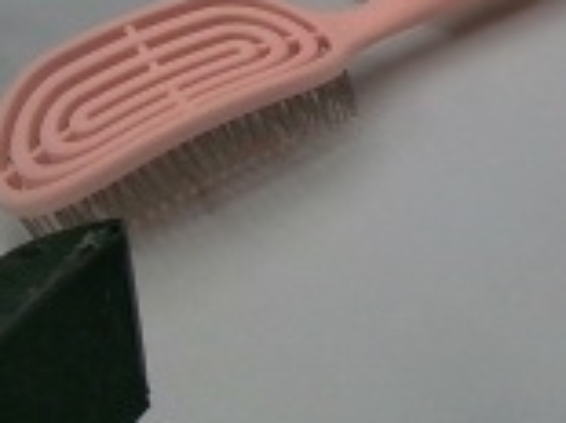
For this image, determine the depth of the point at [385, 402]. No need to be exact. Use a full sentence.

The distance between the lens and the point at [385, 402] is 7 inches.

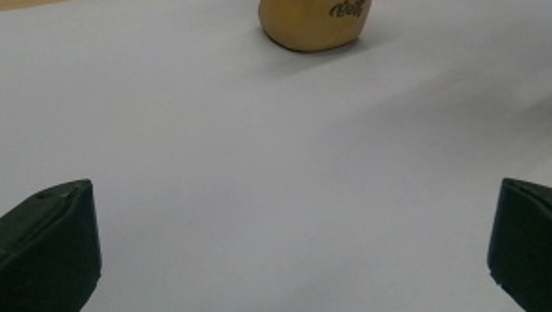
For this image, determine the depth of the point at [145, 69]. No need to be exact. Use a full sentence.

The distance between the lens and the point at [145, 69] is 10 inches.

